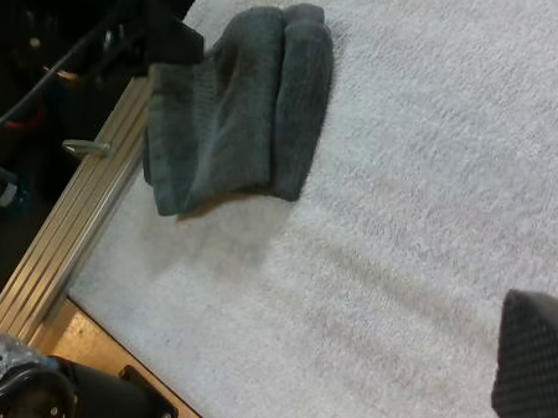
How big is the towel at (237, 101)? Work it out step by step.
Physical span ~ 14.8 cm
Edges: (233, 18), (243, 192)
Apparent span = sqrt((243 - 233)**2 + (192 - 18)**2) = 174 px
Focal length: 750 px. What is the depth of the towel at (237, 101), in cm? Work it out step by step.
Depth = focal length * physical span / apparent span = 750 * 14.8 / 174 = 63.8 cm
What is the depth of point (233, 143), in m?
0.596
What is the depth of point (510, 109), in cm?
45.0
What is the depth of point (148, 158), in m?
0.655
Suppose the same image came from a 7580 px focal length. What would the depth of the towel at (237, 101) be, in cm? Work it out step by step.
Depth = focal length * physical span / apparent span = 7580 * 14.8 / 174 = 644.7 cm
